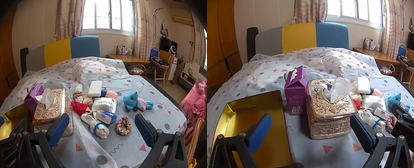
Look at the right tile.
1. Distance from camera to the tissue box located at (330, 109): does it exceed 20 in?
No
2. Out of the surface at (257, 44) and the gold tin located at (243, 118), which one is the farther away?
The surface at (257, 44)
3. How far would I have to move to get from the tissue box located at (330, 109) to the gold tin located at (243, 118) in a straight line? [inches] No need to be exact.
Approximately 13 in
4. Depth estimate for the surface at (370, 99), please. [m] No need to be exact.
Approximately 0.31 m
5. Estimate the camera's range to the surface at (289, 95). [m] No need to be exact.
Approximately 0.26 m
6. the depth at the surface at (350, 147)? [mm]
Approximately 199 mm
